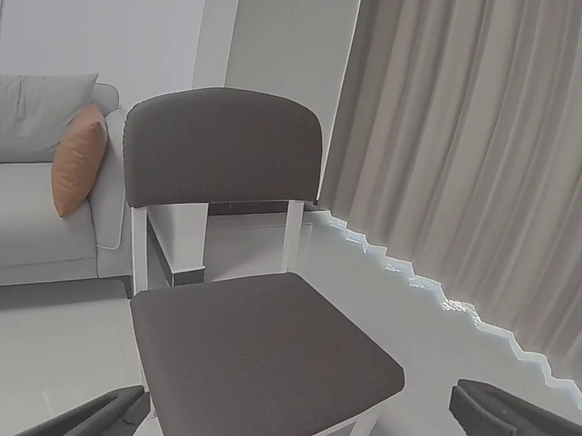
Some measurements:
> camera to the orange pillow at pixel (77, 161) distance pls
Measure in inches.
33.6
